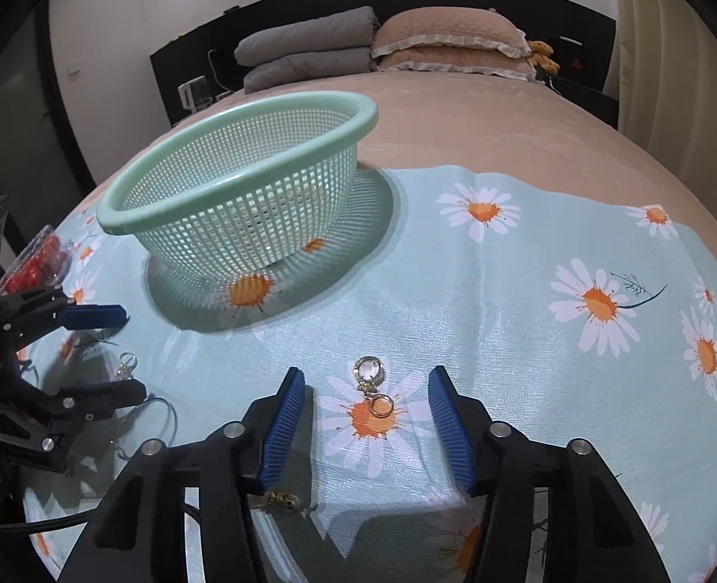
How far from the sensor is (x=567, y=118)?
39.0 cm

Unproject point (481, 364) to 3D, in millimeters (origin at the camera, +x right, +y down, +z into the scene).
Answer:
(54, 32, 119)

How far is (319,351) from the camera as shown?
0.136 meters

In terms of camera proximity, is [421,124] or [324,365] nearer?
[324,365]

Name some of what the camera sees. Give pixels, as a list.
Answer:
- thin wire hoop (159,417)
- mint-green mesh basket (249,177)

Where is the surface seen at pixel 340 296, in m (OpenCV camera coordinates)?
(-0.010, 0.003, 0.155)

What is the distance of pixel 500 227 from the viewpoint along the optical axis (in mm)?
167

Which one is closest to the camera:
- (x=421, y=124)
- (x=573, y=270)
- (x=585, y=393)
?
(x=585, y=393)

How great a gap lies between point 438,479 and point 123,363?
192 mm

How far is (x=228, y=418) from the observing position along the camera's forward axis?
4.57 inches

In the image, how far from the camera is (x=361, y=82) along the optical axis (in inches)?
27.89

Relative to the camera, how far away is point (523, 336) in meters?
0.122

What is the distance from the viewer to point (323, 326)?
14.5 cm

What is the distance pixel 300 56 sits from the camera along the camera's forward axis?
37.12 inches

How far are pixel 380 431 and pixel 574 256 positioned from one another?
15.0 cm

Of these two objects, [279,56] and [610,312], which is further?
[279,56]

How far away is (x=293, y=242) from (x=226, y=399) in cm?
9.3

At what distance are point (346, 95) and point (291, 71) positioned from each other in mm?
1170
